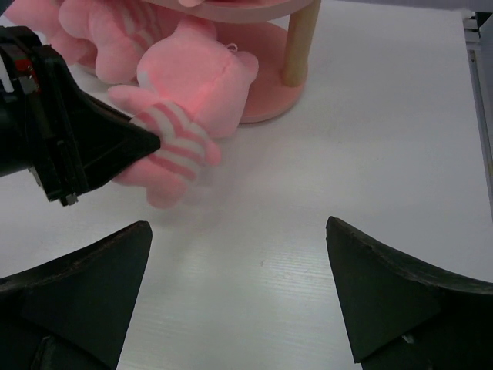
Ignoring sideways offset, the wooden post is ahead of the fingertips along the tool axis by 265 millimetres.
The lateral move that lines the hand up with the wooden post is 66 millimetres right.
